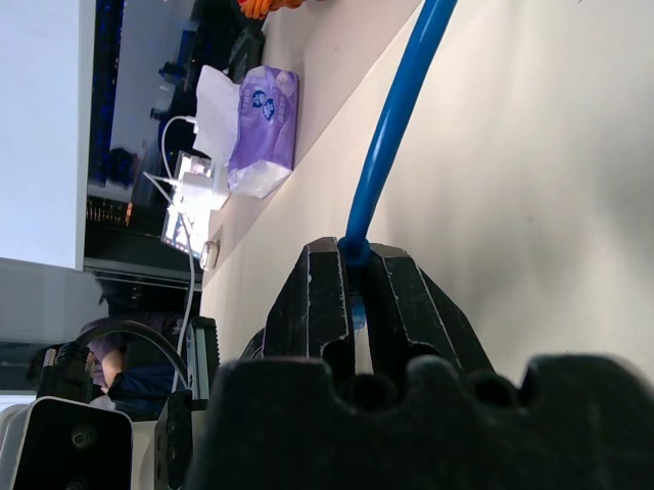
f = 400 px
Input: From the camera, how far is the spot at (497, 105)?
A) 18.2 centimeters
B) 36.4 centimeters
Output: A) 18.2 centimeters
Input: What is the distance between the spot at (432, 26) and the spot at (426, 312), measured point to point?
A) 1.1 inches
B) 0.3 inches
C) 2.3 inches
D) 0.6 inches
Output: C) 2.3 inches
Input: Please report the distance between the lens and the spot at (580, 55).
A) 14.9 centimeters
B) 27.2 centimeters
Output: A) 14.9 centimeters
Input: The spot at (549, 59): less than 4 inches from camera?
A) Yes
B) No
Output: B) No
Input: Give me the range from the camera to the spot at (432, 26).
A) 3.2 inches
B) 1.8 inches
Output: A) 3.2 inches
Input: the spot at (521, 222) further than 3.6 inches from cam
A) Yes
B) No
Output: A) Yes
